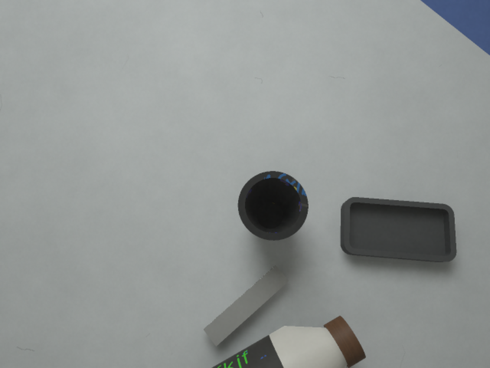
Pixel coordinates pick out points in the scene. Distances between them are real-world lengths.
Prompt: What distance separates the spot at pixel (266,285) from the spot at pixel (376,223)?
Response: 10.1 centimetres

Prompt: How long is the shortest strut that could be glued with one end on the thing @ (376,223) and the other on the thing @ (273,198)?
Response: 3.9 centimetres

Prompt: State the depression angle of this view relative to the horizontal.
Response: 76 degrees

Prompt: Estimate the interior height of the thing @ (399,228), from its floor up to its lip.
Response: 0.8 centimetres

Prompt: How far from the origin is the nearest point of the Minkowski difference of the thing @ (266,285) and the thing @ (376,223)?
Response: 5.0 centimetres

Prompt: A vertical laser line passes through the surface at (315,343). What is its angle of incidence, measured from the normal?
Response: 46 degrees

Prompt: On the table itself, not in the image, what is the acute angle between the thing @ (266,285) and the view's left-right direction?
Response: 40 degrees

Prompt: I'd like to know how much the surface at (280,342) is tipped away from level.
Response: 57 degrees

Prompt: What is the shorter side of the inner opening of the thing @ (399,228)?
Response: 3.6 centimetres

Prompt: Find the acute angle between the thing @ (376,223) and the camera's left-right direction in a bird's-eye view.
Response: 5 degrees

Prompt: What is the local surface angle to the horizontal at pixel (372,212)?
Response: 0 degrees

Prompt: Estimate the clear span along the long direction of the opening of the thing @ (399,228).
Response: 7.6 centimetres

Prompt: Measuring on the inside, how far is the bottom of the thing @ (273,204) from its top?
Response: 4.7 centimetres

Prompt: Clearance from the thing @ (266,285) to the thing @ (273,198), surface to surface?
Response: 2.2 centimetres

